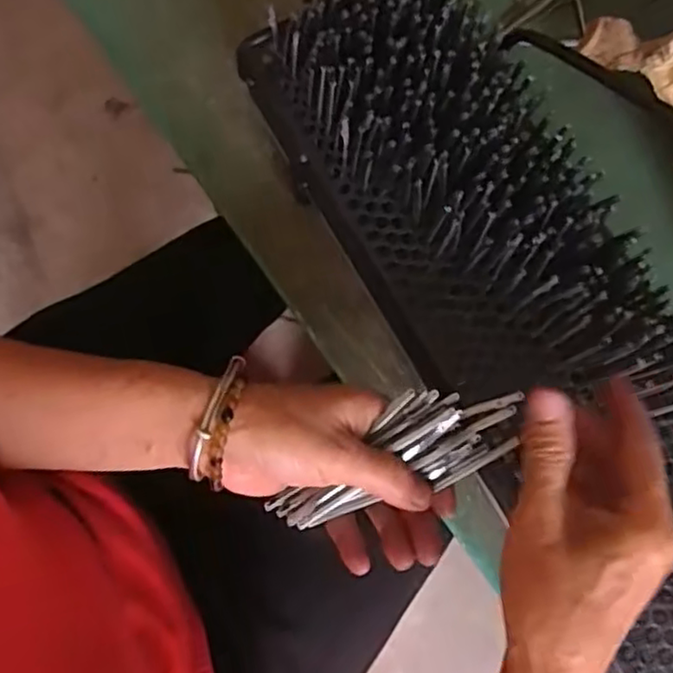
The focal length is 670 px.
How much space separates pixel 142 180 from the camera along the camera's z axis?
1.19 metres

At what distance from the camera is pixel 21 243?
1.17 metres

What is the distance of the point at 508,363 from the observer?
0.39m

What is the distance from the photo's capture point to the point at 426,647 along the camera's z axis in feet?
3.27

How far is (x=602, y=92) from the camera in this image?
496mm

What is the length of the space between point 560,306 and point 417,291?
0.09 m

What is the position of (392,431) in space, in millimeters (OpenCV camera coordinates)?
(30, 48, 351)

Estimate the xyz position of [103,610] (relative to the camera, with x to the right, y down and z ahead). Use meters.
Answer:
(-0.109, 0.128, 0.331)

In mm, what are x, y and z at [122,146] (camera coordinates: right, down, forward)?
(-375, -342, 1190)

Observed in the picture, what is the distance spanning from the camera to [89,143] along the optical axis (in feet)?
3.96

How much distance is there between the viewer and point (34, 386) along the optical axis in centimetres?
32.6

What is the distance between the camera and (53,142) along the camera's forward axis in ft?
4.05

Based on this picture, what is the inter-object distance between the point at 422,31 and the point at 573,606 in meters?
0.32

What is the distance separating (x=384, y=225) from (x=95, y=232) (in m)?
0.88

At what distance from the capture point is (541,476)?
295 millimetres
